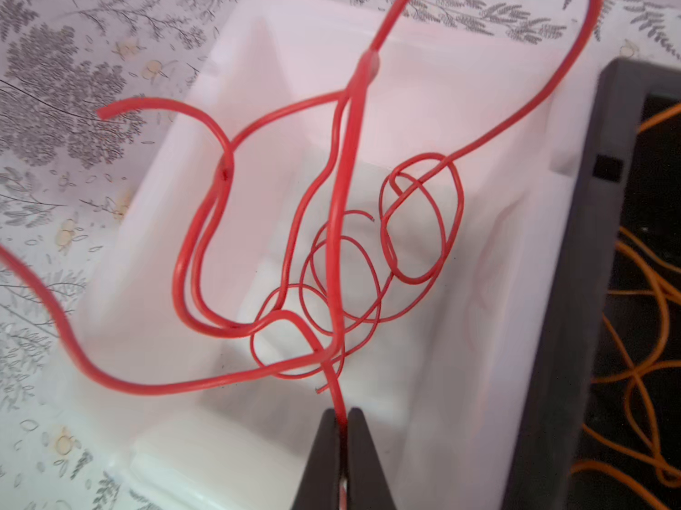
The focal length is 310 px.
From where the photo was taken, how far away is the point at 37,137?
21.1 centimetres

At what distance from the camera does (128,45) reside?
0.220 meters

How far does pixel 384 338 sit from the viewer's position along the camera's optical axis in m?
0.154

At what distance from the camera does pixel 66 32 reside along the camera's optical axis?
230 millimetres

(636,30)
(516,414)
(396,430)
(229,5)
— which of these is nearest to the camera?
(516,414)

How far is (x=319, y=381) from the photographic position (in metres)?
0.153

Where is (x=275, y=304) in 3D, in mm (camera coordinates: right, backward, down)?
(-34, -162, 24)

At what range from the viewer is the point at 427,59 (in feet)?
0.351

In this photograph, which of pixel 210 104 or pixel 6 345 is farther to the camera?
pixel 6 345

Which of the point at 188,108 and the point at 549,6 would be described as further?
the point at 549,6

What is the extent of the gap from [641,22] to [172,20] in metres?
0.301

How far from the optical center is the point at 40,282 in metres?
0.185

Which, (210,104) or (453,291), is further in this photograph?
(453,291)

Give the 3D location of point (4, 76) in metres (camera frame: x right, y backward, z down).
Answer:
(-0.247, -0.228, -0.124)

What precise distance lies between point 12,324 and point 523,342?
26.2 centimetres

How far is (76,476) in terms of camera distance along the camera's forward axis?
15.8cm

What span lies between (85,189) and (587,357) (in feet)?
0.863

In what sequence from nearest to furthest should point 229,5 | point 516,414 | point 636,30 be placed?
point 516,414 < point 636,30 < point 229,5

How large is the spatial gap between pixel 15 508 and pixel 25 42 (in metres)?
0.292

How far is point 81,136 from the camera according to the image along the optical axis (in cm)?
20.7

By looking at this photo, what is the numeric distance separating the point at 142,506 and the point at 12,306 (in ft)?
0.440

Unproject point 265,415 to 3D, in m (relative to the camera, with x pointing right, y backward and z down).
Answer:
(-0.037, -0.153, 0.075)
